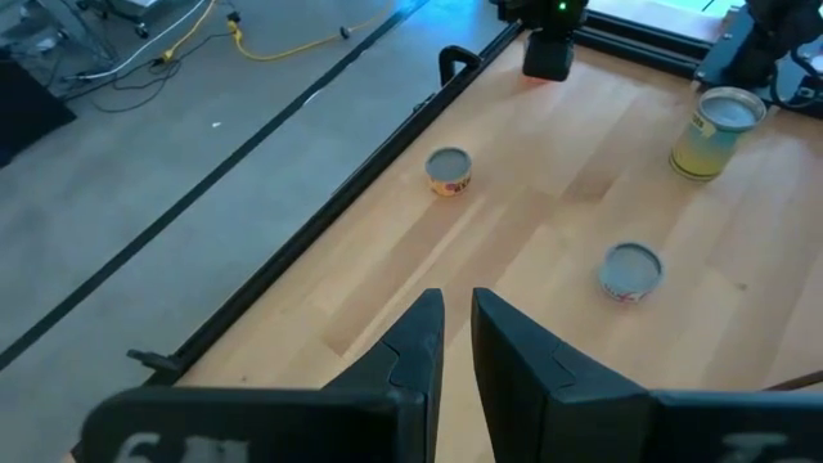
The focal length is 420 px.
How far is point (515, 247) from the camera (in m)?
0.545
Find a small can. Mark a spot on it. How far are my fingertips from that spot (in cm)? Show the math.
Where the fingertips would meet: at (453, 308), depth ~ 11.0 cm
Small can: at (450, 161), depth ~ 59.4 cm
Forward = object depth - fingertip depth = 59.4 - 11.0 = 48.4 cm
Right of the fingertips ~ 4.1 cm
Down from the fingertips ~ -12.5 cm
Total distance = sqrt(forward**2 + right**2 + down**2) = sqrt(48.4**2 + 4.1**2 + (-12.5)**2) = 50.2 cm
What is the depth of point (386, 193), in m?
0.619
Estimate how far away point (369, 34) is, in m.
2.342
